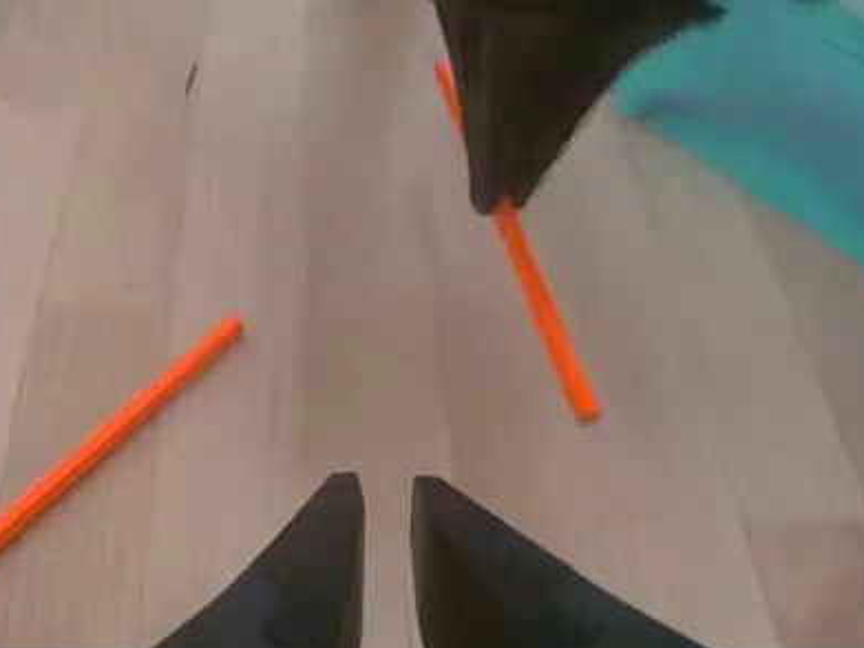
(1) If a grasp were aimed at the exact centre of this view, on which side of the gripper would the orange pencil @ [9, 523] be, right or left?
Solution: left
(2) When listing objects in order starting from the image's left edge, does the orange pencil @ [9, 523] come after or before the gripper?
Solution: before
